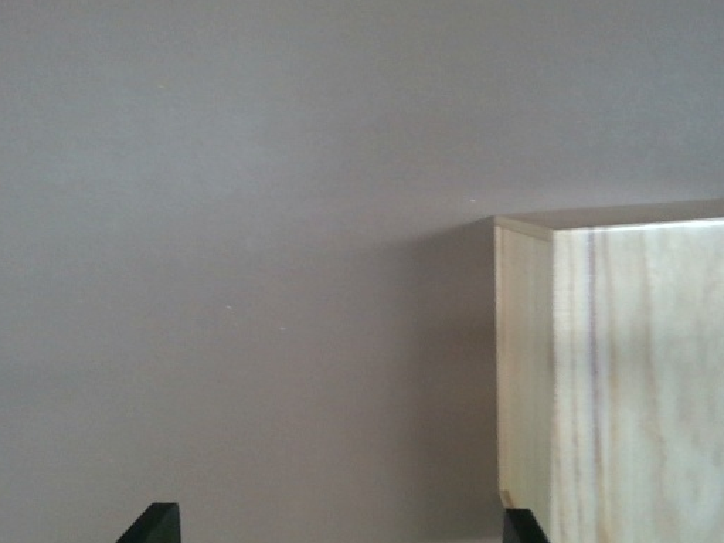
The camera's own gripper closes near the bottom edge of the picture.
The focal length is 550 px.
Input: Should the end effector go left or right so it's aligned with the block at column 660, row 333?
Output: Hmm, right.
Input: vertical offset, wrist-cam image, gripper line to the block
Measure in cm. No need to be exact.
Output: Should be 4 cm up.
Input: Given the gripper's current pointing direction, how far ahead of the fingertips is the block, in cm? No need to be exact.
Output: It's 26 cm.
